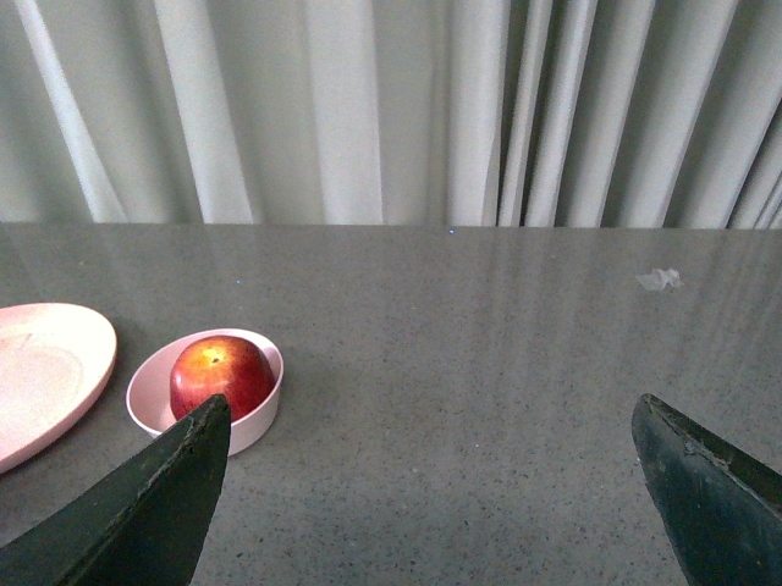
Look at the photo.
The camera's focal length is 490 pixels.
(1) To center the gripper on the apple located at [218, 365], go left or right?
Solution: Left
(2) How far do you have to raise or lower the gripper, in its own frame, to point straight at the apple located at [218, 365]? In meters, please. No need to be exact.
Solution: Down by 0.15 m
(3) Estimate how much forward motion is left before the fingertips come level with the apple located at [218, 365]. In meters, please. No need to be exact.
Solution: Around 0.21 m
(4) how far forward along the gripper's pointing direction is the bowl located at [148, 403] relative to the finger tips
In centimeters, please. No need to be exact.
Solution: Around 22 cm
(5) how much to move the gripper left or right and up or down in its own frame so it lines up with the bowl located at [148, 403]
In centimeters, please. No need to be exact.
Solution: Left by 20 cm, down by 20 cm
